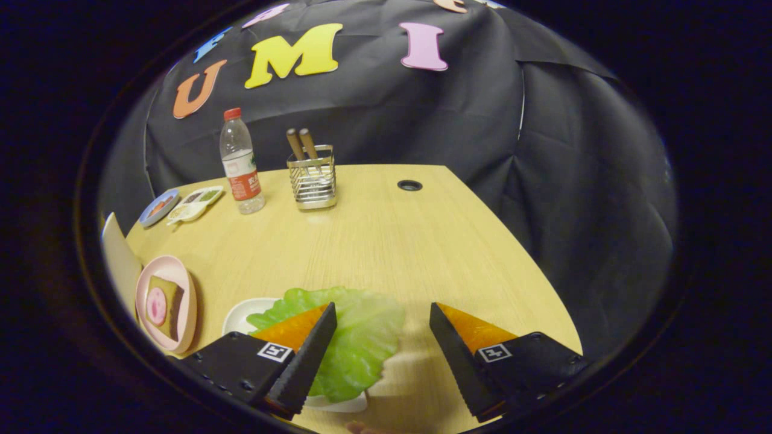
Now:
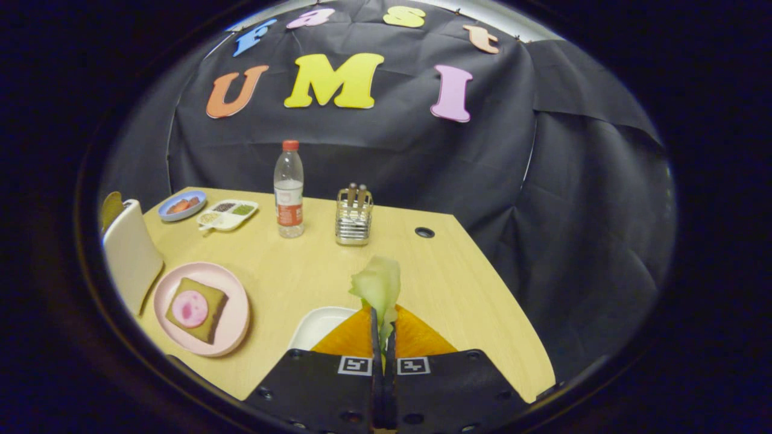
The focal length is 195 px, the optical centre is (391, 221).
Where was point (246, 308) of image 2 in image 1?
[191, 298]
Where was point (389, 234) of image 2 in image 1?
[365, 192]
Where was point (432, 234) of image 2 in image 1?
[418, 186]
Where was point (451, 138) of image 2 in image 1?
[430, 88]
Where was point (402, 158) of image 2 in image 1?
[377, 113]
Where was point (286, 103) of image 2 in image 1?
[246, 85]
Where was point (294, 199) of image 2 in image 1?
[242, 168]
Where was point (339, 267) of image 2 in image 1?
[303, 237]
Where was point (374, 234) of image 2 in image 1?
[345, 193]
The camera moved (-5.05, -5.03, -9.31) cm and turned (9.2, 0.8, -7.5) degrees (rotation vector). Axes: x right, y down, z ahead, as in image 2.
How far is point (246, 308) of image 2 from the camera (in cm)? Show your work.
Same point in image 1: (191, 298)
Lens distortion: too large to triangulate
Depth by eye ≈ 18.2 cm
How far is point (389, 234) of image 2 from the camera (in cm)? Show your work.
Same point in image 1: (365, 192)
Lens distortion: small
With the camera's turn undone = (365, 192) rotated by (-9.2, -0.8, 7.5) degrees = (364, 220)
Disparity in x = 364 - 389 = -25 px
Pixels from centre = 364 - 391 = -27 px
Depth = (focal length × move right - pixels from centre × move ahead) / disparity = (195 × (-5.05) - (-27) × (-9.31)) / (-25) = (-984.75 - 251.37) / (-25) = -1236.12 / (-25) = 49.4 cm
